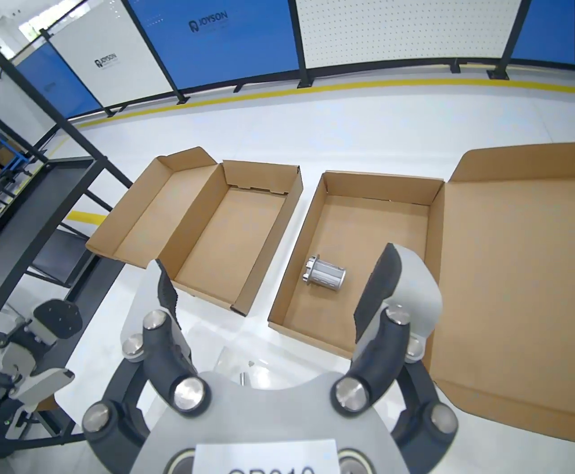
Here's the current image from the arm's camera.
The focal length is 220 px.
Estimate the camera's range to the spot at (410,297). The depth of the spot at (410,297) is 7.9 centimetres.
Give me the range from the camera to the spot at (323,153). From the lens, the spot at (323,153) is about 95.2 centimetres away.
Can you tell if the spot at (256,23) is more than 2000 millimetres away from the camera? nope
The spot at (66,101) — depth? In this image, the depth of the spot at (66,101) is roughly 242.3 centimetres.
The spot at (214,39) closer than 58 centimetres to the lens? nope
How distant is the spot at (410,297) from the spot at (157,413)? The real-world distance between the spot at (157,413) and the spot at (410,297) is approximately 45.0 centimetres.
